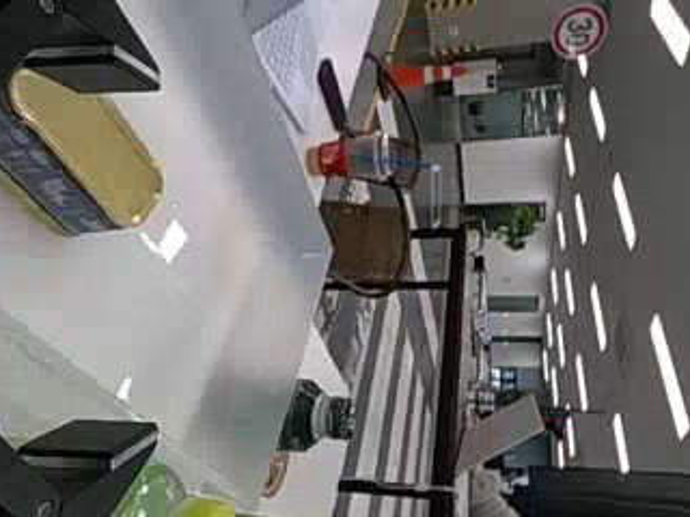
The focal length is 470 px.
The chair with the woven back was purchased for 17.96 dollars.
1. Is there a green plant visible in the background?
Yes, a green plant is visible in the background.
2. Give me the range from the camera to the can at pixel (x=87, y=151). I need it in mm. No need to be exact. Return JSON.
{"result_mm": 256}
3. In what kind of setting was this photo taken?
A large indoor room
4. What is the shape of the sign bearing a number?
The sign is round.
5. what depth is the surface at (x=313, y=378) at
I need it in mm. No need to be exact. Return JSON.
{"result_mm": 692}
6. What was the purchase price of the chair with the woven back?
17.96 dollars
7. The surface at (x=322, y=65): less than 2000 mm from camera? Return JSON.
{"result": true}
